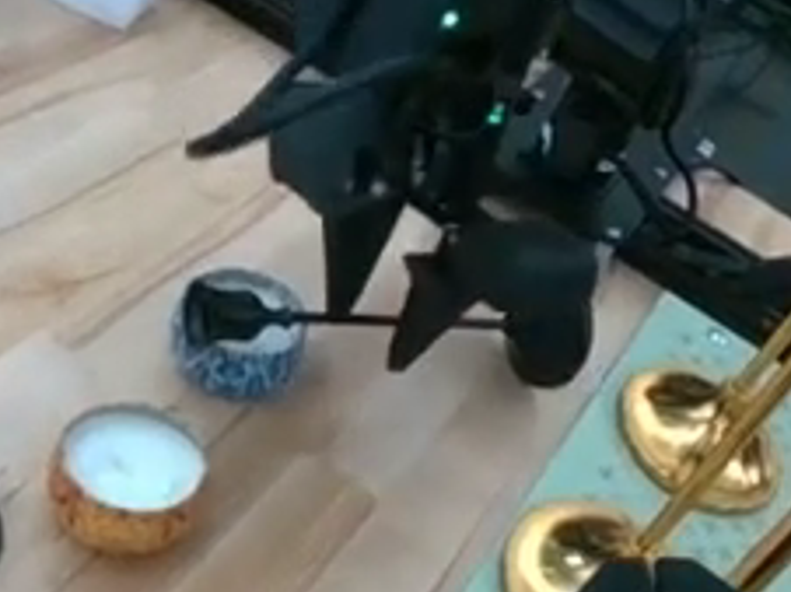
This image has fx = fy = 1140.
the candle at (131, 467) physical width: 5.8 cm
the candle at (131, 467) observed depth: 47.9 cm
